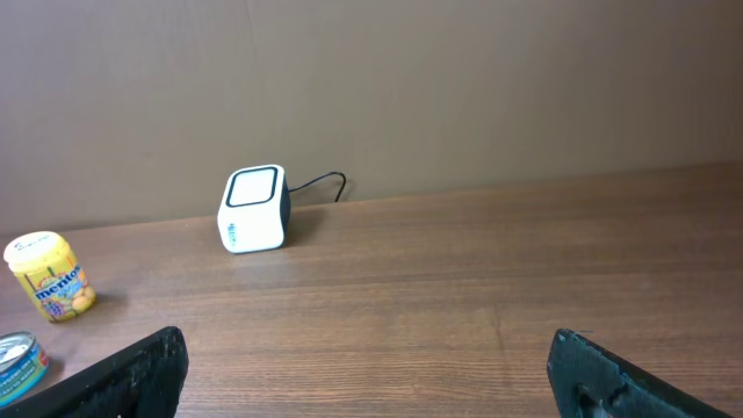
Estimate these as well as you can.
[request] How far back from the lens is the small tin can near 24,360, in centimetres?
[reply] 35.1
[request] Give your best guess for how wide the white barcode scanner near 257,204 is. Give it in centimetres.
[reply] 9.8
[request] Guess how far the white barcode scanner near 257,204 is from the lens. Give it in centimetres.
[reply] 52.1
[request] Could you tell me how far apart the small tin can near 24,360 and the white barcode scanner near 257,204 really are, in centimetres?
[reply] 28.1
